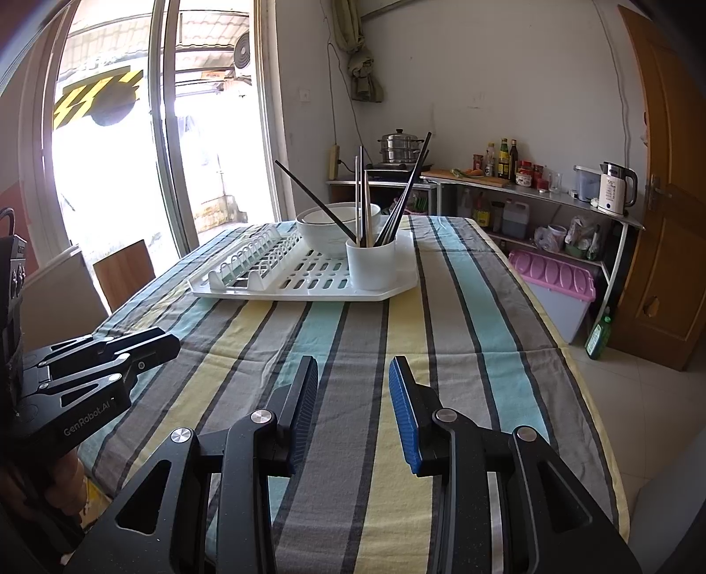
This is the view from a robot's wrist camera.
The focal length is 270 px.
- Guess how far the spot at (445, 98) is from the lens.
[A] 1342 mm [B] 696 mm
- [A] 1342 mm
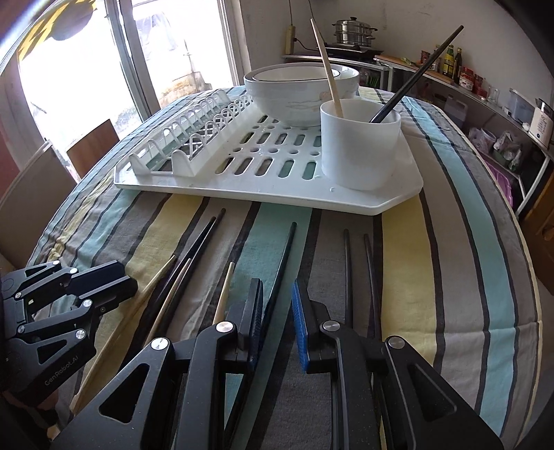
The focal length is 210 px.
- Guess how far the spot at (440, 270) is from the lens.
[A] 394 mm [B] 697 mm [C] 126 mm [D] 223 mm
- [C] 126 mm
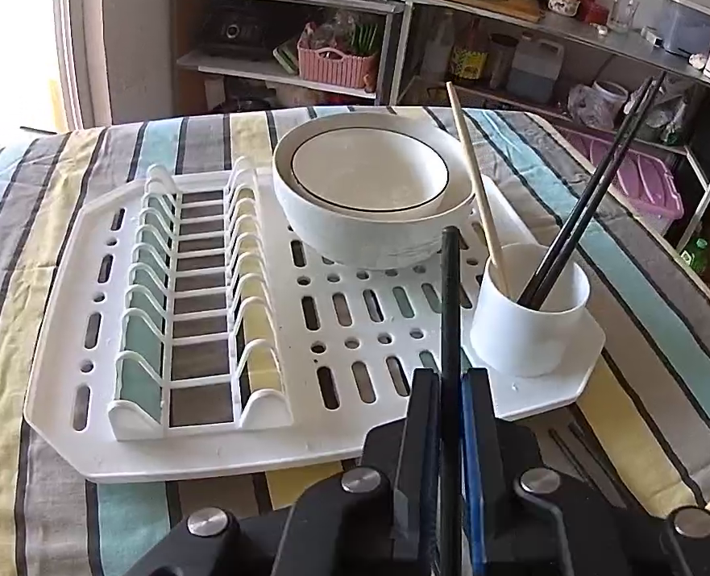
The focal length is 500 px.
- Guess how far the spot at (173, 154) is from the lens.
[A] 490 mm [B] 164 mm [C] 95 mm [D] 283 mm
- [A] 490 mm
